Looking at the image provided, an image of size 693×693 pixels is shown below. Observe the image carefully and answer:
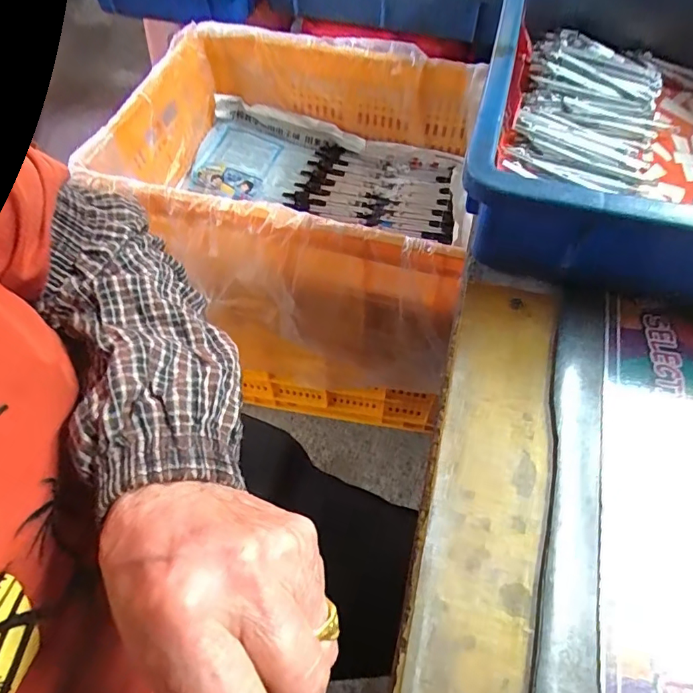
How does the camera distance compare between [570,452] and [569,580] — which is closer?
[569,580]

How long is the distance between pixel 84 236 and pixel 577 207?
0.906 ft

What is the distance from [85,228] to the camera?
29.4 centimetres

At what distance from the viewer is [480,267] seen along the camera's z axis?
0.316 m

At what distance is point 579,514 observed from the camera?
0.755 feet

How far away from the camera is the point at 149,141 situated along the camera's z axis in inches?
25.98

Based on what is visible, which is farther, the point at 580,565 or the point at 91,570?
the point at 91,570

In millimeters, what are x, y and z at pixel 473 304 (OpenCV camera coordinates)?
(78, -26, 299)

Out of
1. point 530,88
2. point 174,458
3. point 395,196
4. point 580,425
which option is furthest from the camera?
point 395,196

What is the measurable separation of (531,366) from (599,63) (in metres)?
0.265

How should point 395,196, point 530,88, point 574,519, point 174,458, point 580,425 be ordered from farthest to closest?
point 395,196 → point 530,88 → point 580,425 → point 574,519 → point 174,458

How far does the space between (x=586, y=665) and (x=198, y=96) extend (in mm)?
790

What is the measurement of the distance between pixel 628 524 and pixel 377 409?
2.243 feet

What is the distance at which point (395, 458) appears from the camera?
92.0 cm

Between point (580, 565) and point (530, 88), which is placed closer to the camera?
point (580, 565)

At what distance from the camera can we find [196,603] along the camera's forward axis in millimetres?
146

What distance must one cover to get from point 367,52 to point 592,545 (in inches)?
26.91

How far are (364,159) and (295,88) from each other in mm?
149

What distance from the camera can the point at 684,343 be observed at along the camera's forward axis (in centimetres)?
28.1

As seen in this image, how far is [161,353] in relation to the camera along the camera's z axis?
243 millimetres

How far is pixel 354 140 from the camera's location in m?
0.765

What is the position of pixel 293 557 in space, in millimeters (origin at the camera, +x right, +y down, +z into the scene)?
(-19, 76, 175)

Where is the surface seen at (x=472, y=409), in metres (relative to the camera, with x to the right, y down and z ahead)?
(0.067, 0.034, 0.259)
